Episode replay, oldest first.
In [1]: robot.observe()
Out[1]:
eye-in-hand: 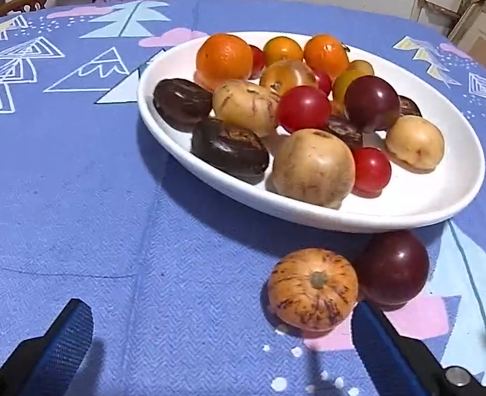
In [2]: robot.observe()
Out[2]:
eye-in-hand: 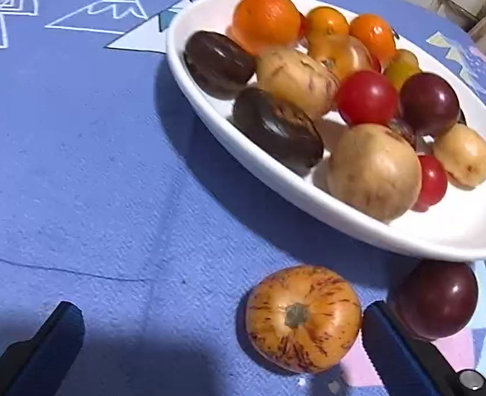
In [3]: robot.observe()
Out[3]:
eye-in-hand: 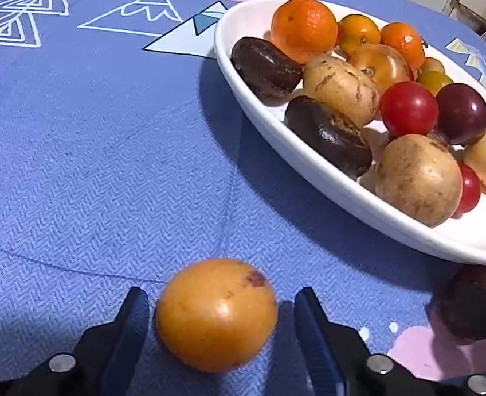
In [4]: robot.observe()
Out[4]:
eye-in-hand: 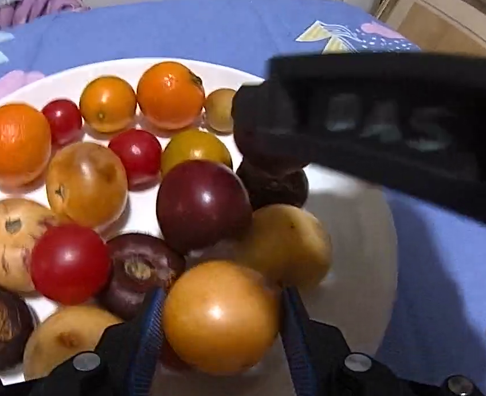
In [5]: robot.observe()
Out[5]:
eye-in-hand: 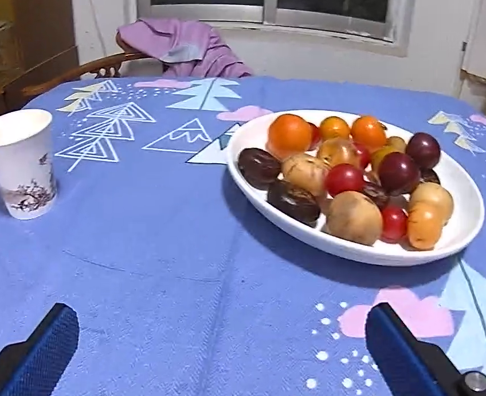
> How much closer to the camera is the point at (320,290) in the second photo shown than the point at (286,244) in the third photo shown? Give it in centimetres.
4cm
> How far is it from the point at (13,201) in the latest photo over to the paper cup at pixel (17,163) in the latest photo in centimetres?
around 4cm
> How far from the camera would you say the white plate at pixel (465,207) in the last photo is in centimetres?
around 29cm
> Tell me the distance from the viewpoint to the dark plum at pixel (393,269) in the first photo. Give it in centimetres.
around 15cm
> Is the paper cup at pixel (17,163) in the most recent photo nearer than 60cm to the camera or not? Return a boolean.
true
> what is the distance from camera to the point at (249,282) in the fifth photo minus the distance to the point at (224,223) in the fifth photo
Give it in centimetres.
around -5cm
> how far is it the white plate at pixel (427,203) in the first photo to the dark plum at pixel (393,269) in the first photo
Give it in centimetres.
around 7cm
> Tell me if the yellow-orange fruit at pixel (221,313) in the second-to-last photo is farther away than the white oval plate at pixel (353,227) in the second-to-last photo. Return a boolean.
false
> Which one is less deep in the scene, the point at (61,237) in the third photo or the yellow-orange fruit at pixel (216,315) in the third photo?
the yellow-orange fruit at pixel (216,315) in the third photo
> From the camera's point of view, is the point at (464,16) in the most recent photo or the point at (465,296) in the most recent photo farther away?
the point at (464,16) in the most recent photo
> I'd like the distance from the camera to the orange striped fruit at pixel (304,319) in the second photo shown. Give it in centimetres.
around 11cm
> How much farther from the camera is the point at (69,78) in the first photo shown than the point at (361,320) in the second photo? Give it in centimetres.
18cm
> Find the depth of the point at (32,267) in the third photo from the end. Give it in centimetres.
around 12cm
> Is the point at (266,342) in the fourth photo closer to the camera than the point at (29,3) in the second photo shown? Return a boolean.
true
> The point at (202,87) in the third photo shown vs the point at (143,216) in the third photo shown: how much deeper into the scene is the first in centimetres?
around 6cm
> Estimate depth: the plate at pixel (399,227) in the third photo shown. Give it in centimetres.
around 12cm
